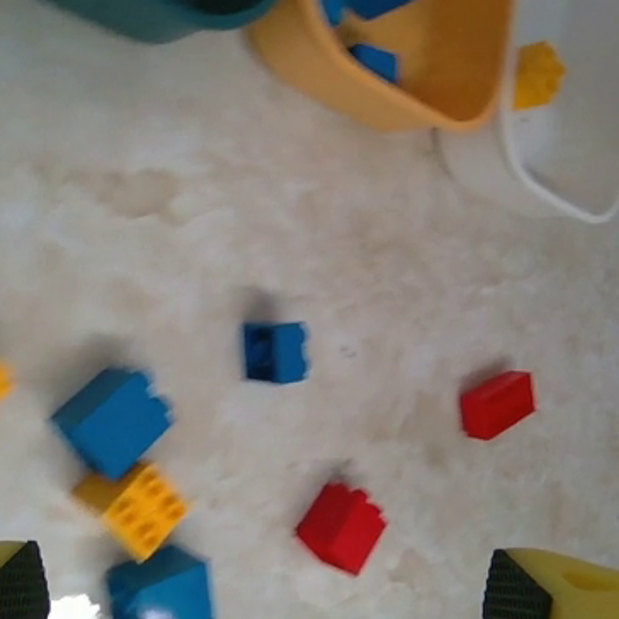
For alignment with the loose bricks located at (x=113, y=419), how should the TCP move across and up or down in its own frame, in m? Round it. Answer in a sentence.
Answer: The sideways and vertical offset from the gripper's axis to the loose bricks located at (x=113, y=419) is 0.07 m to the left and 0.09 m down.
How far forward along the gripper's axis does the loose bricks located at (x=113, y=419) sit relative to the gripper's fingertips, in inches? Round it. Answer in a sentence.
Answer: Along the gripper's pointing direction, the loose bricks located at (x=113, y=419) lies ahead of the fingertips by 7 in.
